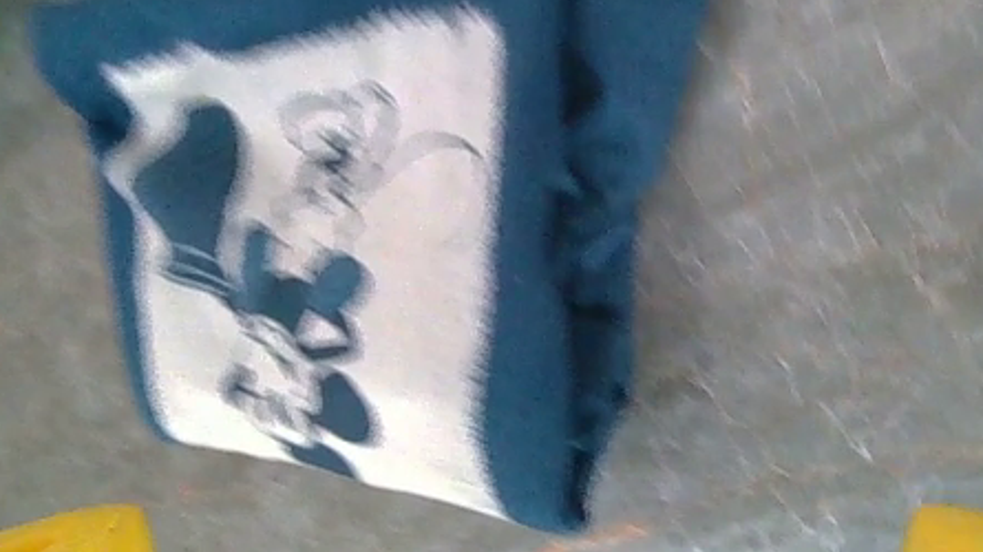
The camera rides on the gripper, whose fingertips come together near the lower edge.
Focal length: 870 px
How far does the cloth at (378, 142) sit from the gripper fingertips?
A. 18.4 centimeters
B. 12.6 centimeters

A

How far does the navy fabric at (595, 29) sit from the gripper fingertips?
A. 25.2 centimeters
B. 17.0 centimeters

B

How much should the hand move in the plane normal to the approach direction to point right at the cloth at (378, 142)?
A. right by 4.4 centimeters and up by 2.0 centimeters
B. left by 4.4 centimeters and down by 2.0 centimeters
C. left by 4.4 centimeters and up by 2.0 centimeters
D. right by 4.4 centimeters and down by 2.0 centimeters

B

